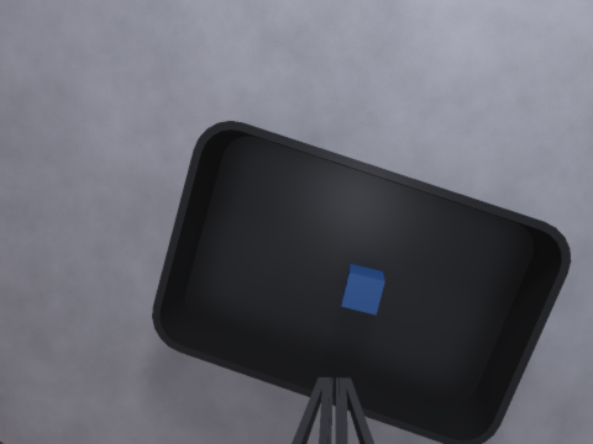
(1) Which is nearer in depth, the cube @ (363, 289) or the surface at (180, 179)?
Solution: cube @ (363, 289)
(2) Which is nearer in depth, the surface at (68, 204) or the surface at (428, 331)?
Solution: surface at (428, 331)
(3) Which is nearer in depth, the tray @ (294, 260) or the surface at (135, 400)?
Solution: tray @ (294, 260)
